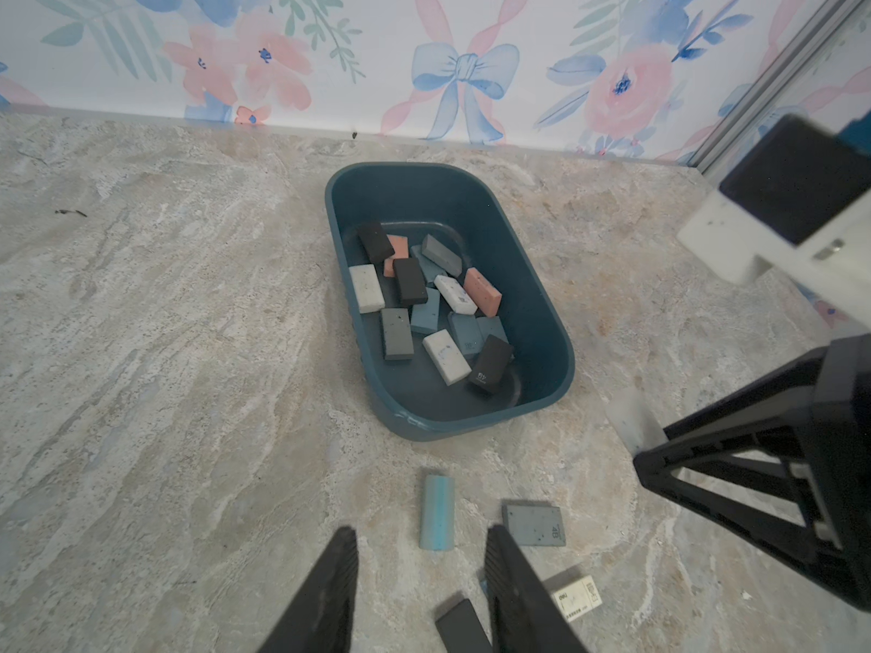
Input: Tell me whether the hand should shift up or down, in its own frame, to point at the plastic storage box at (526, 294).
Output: Move down.
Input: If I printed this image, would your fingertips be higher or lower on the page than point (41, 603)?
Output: In the image, the fingertips appear higher than point (41, 603).
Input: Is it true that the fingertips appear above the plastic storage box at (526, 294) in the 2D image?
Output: No.
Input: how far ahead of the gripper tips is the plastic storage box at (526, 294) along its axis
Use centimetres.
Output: Around 24.0 centimetres to go.
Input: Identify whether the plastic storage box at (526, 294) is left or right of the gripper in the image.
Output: Right!
